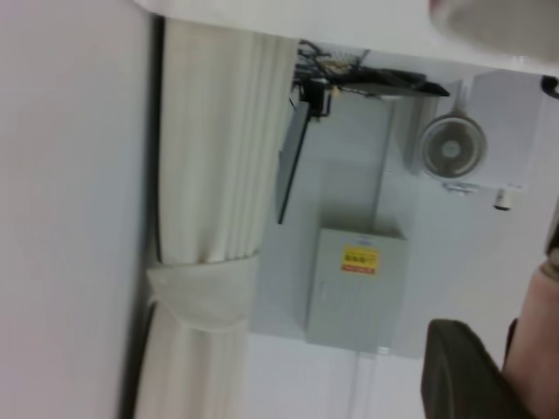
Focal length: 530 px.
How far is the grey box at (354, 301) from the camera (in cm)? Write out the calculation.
True size: about 76.4 cm
Opposite edges: (348, 348), (365, 233)
Apparent size = sqrt((365 - 348)^2 + (348 - 233)^2) = 116 px
Depth = focal length * true size / apparent size = 530 * 76.4 / 116 = 349.1 cm
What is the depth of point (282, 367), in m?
3.533
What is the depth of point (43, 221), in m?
0.468
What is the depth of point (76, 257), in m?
0.544
